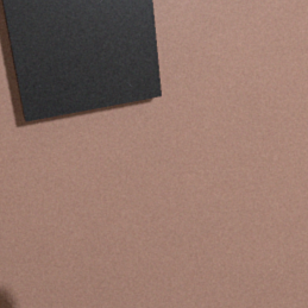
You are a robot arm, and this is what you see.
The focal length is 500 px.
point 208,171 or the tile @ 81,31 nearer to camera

the tile @ 81,31

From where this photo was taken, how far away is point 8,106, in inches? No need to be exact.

about 8 in

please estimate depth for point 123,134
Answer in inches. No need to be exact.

about 8 in

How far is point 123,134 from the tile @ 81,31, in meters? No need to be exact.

about 0.05 m

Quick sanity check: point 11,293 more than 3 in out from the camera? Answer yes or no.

yes

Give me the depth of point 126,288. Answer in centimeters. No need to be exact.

about 23 cm

